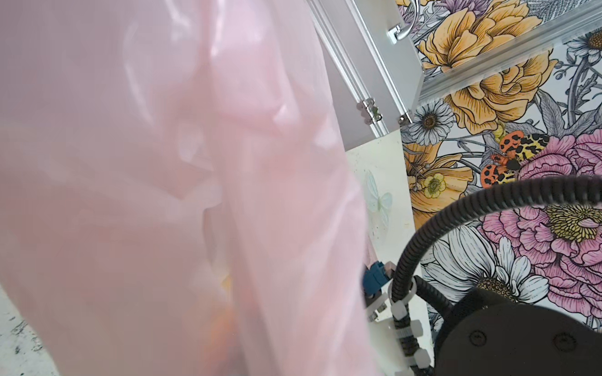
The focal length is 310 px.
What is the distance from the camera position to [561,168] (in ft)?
2.013

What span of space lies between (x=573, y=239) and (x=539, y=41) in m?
0.411

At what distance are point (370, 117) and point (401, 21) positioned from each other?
6.52 inches

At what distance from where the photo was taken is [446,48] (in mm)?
713

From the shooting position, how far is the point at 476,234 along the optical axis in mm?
699

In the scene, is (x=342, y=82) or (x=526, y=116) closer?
(x=342, y=82)

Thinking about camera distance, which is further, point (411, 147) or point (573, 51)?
point (411, 147)

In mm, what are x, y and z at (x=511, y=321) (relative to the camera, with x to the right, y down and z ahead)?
(76, 45, 104)

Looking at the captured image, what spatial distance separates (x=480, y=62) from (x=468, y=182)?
27.7cm

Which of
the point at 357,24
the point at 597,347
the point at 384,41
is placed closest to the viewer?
the point at 597,347

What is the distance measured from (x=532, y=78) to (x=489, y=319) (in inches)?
30.88

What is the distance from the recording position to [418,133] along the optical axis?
2.783 feet

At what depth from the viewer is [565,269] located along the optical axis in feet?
1.891

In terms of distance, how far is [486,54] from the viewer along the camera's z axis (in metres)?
0.727

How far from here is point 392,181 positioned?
2.261 ft

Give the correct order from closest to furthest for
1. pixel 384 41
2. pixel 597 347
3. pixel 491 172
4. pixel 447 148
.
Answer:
pixel 597 347 → pixel 384 41 → pixel 491 172 → pixel 447 148

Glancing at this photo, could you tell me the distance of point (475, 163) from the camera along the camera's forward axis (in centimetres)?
73.0

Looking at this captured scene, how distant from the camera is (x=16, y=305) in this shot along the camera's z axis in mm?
201

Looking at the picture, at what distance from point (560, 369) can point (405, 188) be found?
67.4cm

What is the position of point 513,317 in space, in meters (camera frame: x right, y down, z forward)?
(0.077, 0.044, 0.105)

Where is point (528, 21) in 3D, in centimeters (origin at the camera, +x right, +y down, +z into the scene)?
(49.1, -33.4, 64.7)

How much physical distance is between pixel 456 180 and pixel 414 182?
112 millimetres
